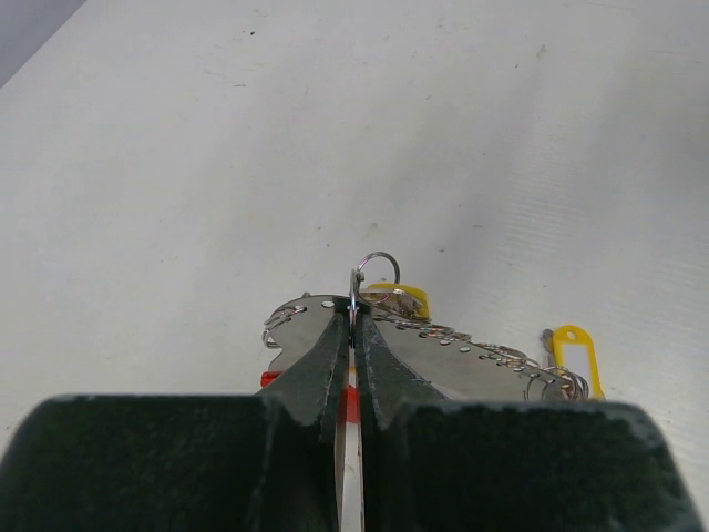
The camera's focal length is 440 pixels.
The surface at (51, 367) lies at a distance from the surface at (633, 293) of about 38.3 cm.
The range offset of the surface at (355, 55) beyond the surface at (581, 266) is 12.5 cm.
Measured from the camera, the surface at (143, 144) sits behind the surface at (633, 293) by 13.7 cm.
